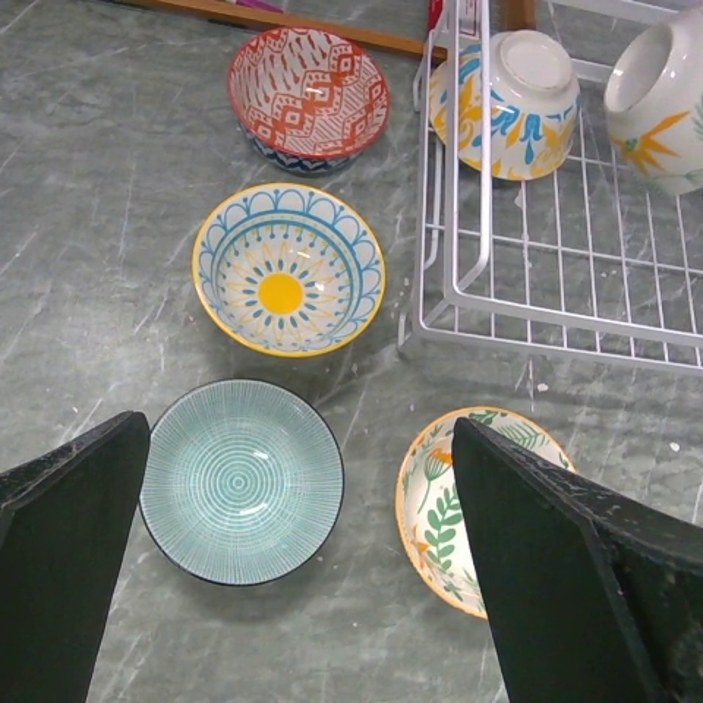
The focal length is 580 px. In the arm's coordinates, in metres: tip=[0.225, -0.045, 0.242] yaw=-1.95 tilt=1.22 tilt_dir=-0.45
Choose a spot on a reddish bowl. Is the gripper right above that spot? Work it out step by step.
Reddish bowl: pixel (308, 94)
Going straight down, the gripper lands at: (244, 502)
Gap right in the image ≈ 0.038 m
Gap up in the image ≈ 0.317 m
Image right, in the arm's axes = (cos(yaw), sin(yaw)) = (cos(-1.95), sin(-1.95)) = (-0.370, -0.929)
Image up, in the arm's axes = (-sin(yaw), cos(yaw)) = (0.929, -0.370)
Move = gap right × image right + gap up × image up = 0.038 × (-0.370, -0.929) + 0.317 × (0.929, -0.370) = (0.280, -0.153) m
New position = tip + move = (0.225, -0.045) + (0.280, -0.153) = (0.505, -0.198) m
Distance to move = √(0.280² + (-0.153)²) = 0.319 m
Lined up (within 0.02 m)? 0.319 ≥ 0.02, so no
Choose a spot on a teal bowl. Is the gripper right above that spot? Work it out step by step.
Teal bowl: pixel (240, 481)
Going straight down, the gripper lands at: (244, 502)
Gap right in the image ≈ -0.002 m
Gap up in the image ≈ 0.013 m
Image right, in the arm's axes = (cos(yaw), sin(yaw)) = (cos(-1.95), sin(-1.95)) = (-0.370, -0.929)
Image up, in the arm's axes = (-sin(yaw), cos(yaw)) = (0.929, -0.370)
Move = gap right × image right + gap up × image up = -0.002 × (-0.370, -0.929) + 0.013 × (0.929, -0.370) = (0.013, -0.003) m
New position = tip + move = (0.225, -0.045) + (0.013, -0.003) = (0.238, -0.048) m
Distance to move = √(0.013² + (-0.003)²) = 0.013 m
Lined up (within 0.02 m)? 0.013 < 0.02, so yes
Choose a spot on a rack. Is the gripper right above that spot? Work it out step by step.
Rack: pixel (568, 315)
Going straight down, the gripper lands at: (244, 502)
Gap right in the image ≈ 0.171 m
Gap up in the image ≈ 0.097 m
Image right, in the arm's axes = (cos(yaw), sin(yaw)) = (cos(-1.95), sin(-1.95)) = (-0.370, -0.929)
Image up, in the arm's axes = (-sin(yaw), cos(yaw)) = (0.929, -0.370)
Move = gap right × image right + gap up × image up = 0.171 × (-0.370, -0.929) + 0.097 × (0.929, -0.370) = (0.027, -0.195) m
New position = tip + move = (0.225, -0.045) + (0.027, -0.195) = (0.252, -0.240) m
Distance to move = √(0.027² + (-0.195)²) = 0.197 m
Lined up (within 0.02 m)? 0.197 ≥ 0.02, so no
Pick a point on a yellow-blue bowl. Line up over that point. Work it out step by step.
Yellow-blue bowl: pixel (287, 268)
Going straight down, the gripper lands at: (244, 502)
Gap right in the image ≈ 0.025 m
Gap up in the image ≈ 0.164 m
Image right, in the arm's axes = (cos(yaw), sin(yaw)) = (cos(-1.95), sin(-1.95)) = (-0.370, -0.929)
Image up, in the arm's axes = (-sin(yaw), cos(yaw)) = (0.929, -0.370)
Move = gap right × image right + gap up × image up = 0.025 × (-0.370, -0.929) + 0.164 × (0.929, -0.370) = (0.143, -0.084) m
New position = tip + move = (0.225, -0.045) + (0.143, -0.084) = (0.368, -0.129) m
Distance to move = √(0.143² + (-0.084)²) = 0.166 m
Lined up already (within 0.02 m)? 0.166 ≥ 0.02, so no
